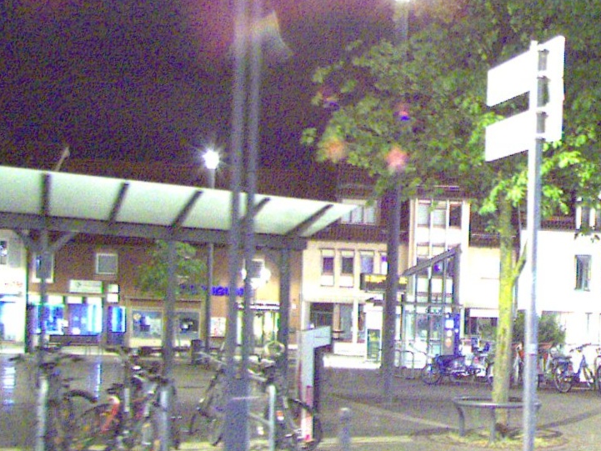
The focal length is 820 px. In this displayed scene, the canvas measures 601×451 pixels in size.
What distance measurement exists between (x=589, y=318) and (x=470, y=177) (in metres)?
36.0

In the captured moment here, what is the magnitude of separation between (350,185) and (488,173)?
37.9m

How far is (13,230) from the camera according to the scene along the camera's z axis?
350 inches

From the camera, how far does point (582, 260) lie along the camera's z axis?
44654 millimetres

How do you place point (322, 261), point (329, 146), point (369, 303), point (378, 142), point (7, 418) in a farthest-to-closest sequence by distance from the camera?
point (322, 261) → point (369, 303) → point (7, 418) → point (329, 146) → point (378, 142)

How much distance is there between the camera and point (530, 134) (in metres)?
5.57

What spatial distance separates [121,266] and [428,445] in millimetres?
41583

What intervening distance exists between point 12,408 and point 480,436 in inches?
264

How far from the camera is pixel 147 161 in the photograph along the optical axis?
53835 mm

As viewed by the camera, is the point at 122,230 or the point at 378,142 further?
the point at 378,142

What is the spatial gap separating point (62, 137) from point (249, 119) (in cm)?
5117

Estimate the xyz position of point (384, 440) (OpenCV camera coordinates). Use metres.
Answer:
(0.97, 2.41, 9.46)

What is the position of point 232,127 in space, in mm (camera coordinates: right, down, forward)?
(-410, -605, 5768)

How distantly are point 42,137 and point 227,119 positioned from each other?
51680mm

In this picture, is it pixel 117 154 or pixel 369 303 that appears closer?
pixel 369 303

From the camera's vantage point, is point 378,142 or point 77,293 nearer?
point 378,142

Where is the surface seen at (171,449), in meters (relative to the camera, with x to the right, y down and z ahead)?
(-1.30, 2.21, 8.68)

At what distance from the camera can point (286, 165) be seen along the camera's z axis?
173 ft

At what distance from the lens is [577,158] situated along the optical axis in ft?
30.2

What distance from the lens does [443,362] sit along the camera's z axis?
20927mm

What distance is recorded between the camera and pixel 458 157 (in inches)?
419

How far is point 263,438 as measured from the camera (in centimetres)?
824

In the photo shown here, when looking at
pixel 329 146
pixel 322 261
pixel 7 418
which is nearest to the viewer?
pixel 329 146
